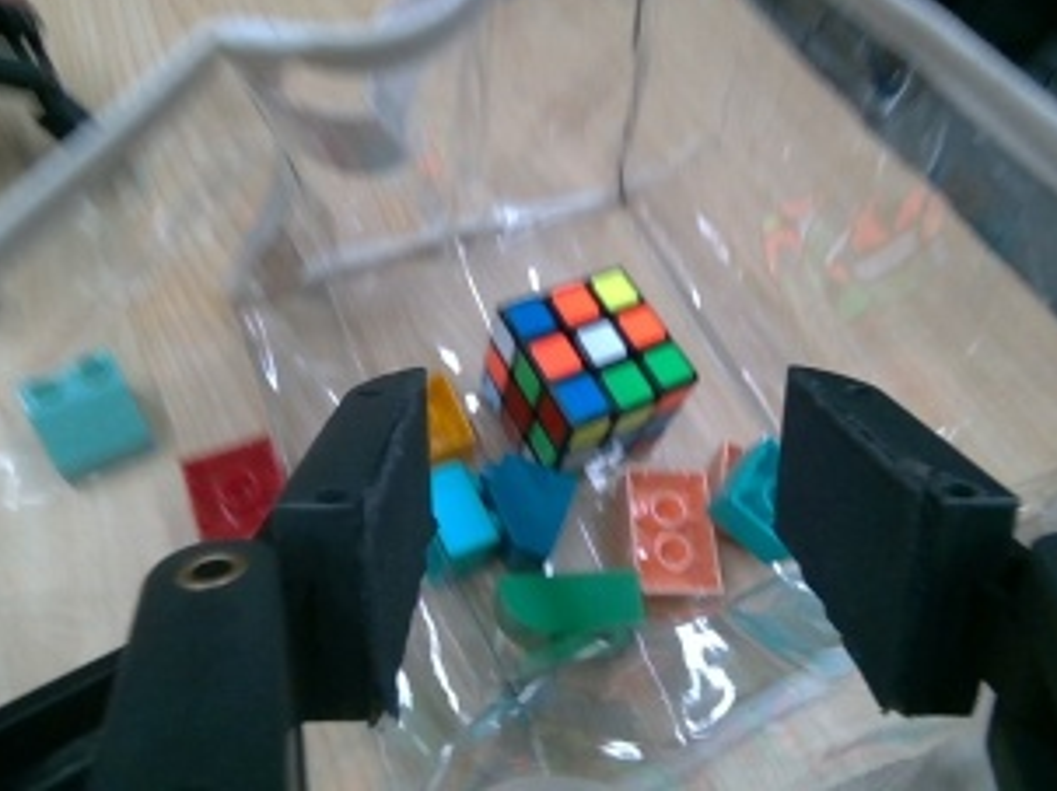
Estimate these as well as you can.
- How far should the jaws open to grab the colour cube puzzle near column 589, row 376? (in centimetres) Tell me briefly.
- That'd be about 7 cm.
